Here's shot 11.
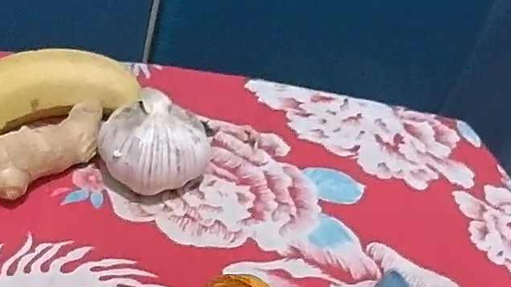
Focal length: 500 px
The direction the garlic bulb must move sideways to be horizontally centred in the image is right.
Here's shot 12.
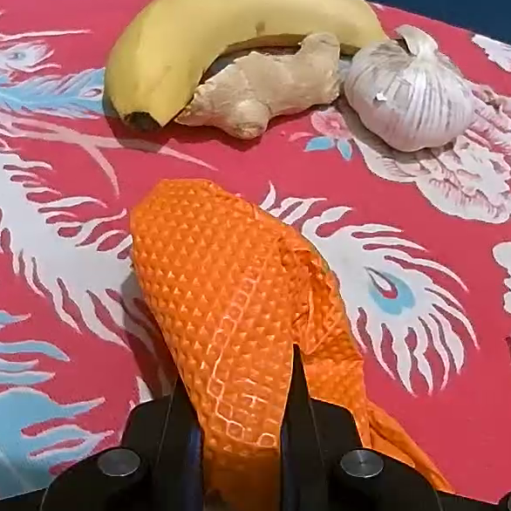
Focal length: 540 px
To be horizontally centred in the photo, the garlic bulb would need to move left.
